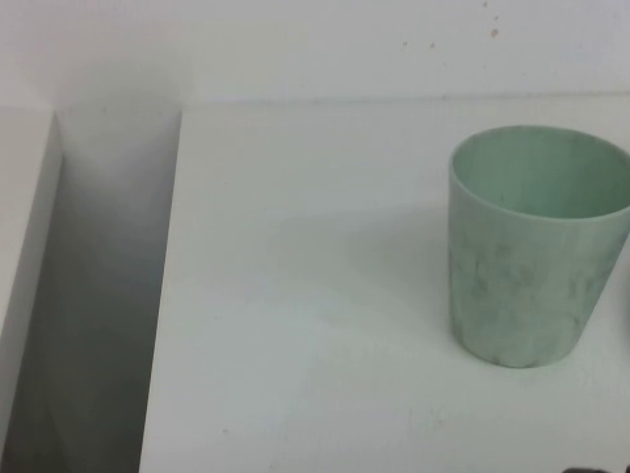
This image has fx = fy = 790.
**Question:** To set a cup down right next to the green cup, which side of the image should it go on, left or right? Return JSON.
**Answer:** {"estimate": "right"}

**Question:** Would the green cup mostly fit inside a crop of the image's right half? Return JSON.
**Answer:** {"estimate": "yes"}

